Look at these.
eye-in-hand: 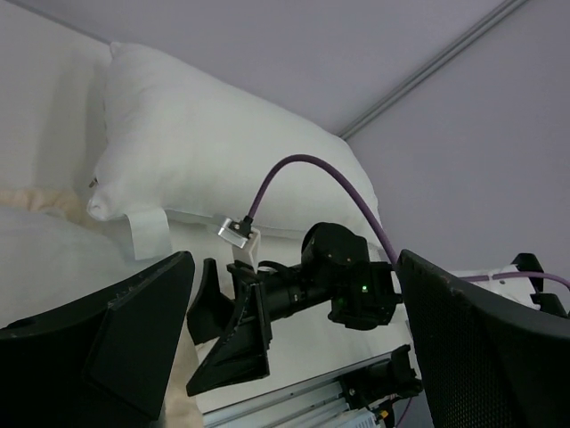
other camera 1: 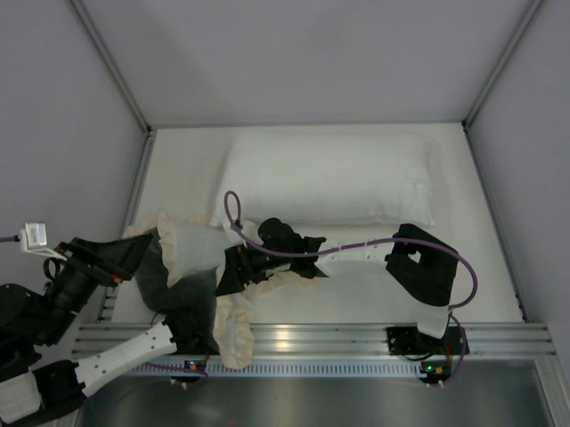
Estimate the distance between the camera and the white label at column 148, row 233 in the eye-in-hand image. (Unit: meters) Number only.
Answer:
0.461
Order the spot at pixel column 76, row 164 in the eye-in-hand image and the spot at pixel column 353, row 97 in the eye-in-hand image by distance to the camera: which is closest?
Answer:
spot at pixel column 76, row 164 in the eye-in-hand image
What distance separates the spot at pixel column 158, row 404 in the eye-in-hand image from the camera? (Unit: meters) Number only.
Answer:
0.114
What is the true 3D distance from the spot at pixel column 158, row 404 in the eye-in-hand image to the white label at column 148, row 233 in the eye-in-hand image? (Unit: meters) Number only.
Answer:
0.377
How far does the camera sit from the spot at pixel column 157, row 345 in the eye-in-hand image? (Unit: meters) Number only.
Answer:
0.113
